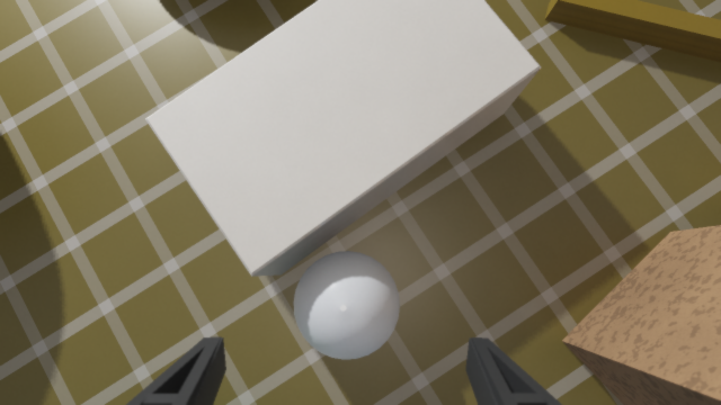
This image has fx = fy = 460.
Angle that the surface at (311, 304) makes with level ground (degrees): 35
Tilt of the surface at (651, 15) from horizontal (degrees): 1
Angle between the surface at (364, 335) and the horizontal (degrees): 38
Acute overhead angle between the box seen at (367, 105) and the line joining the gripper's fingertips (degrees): 36
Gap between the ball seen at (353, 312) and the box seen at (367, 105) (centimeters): 0.6
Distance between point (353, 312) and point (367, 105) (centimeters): 7.0
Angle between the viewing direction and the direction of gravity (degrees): 9
